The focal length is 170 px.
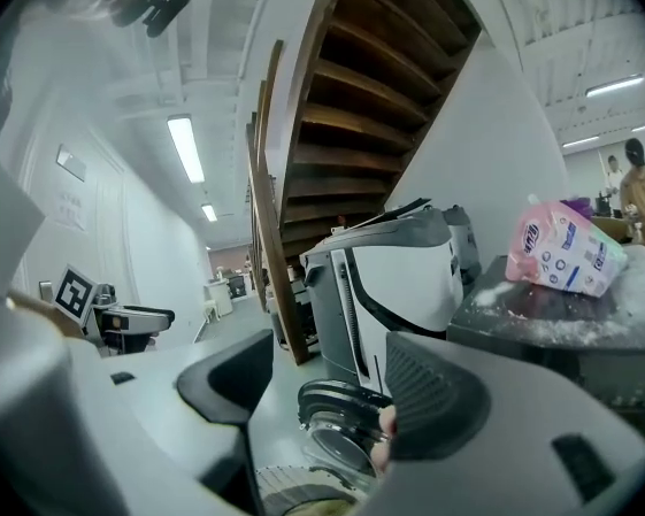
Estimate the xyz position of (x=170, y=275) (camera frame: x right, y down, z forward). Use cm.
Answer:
(-209.4, 25.5, 197.3)

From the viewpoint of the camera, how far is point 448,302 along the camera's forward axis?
490 millimetres

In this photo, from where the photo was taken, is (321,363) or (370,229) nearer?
(370,229)

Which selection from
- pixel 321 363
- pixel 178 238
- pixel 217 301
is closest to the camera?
pixel 321 363

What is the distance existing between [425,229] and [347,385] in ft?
1.697

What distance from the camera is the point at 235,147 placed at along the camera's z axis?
1915mm

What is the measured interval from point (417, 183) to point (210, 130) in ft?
7.637

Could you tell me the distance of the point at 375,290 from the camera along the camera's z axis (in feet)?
1.856

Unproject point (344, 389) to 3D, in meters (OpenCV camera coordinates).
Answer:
(0.049, 0.308, 0.352)

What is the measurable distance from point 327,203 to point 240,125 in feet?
3.894

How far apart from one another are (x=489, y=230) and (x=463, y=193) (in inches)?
14.77

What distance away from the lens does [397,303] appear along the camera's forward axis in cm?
52.2

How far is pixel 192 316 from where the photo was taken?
8.015 ft

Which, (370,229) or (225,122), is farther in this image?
(225,122)

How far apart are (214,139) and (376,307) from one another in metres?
2.466

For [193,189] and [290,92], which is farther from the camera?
[193,189]

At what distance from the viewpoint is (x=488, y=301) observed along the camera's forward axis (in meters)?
0.269

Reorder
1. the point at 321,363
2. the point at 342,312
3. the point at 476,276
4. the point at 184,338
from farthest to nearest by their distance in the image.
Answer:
the point at 184,338 → the point at 321,363 → the point at 476,276 → the point at 342,312

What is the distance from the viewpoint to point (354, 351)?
2.180ft

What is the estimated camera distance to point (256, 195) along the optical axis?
4.572ft

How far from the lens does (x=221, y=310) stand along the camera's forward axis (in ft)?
11.602

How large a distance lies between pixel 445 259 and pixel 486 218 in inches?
43.84

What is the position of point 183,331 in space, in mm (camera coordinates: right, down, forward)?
(-1882, 1007, 1915)
